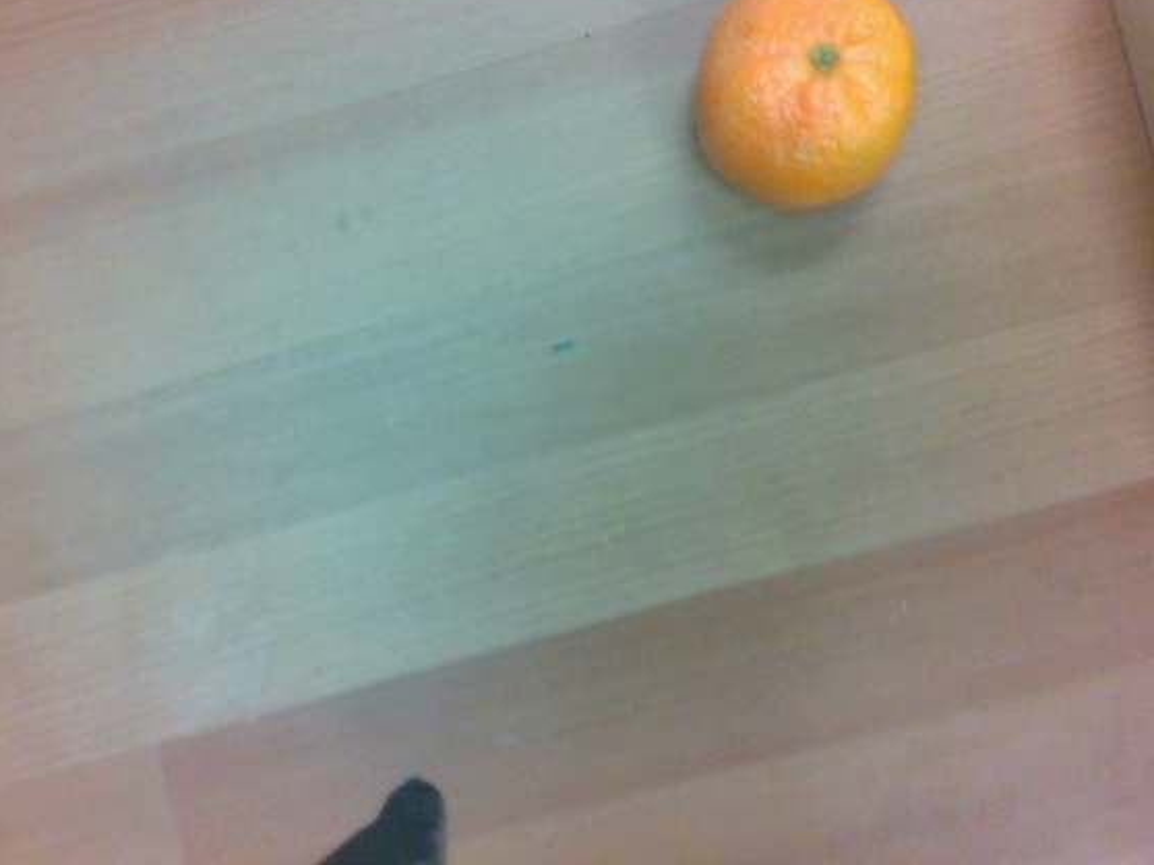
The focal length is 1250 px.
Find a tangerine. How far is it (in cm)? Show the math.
Pixel: (805, 90)
Endpoints: (704, 59), (913, 118)
Size in the image = √((913 − 704)² + (118 − 59)²) = 217 px
True size ≈ 5.0 cm
Distance from the camera = focal length × true size / size in the image = 1250 × 5.0 / 217 = 28.8 cm
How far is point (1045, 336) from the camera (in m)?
0.325
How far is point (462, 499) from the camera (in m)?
0.327
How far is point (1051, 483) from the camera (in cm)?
32.2
